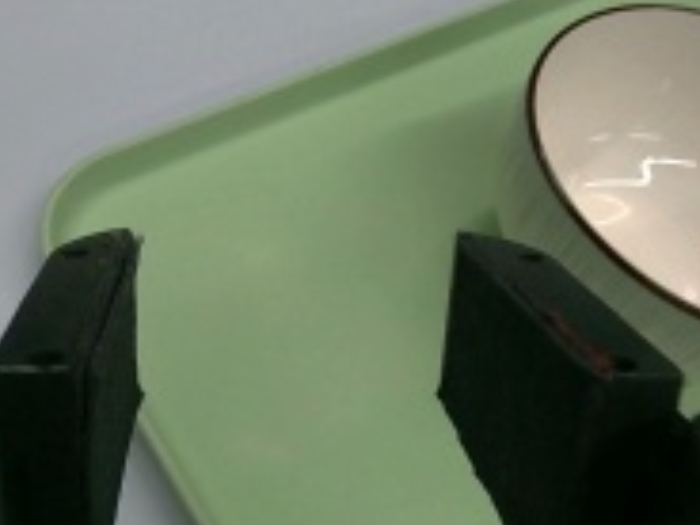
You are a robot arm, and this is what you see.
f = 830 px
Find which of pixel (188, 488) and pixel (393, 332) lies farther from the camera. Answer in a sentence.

Looking at pixel (188, 488) and pixel (393, 332), the one further back is pixel (393, 332).

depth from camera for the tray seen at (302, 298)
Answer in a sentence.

The estimated depth of the tray seen at (302, 298) from the camera is 34 centimeters.

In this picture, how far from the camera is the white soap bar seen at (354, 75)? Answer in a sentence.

This photo doesn't show any white soap bar.

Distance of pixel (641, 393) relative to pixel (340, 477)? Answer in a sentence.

Measured in 3D, the distance from pixel (340, 477) to pixel (641, 393) is 24 centimeters.

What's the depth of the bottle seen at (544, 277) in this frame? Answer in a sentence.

I'd need a view that shows the bottle, and this one doesn't.

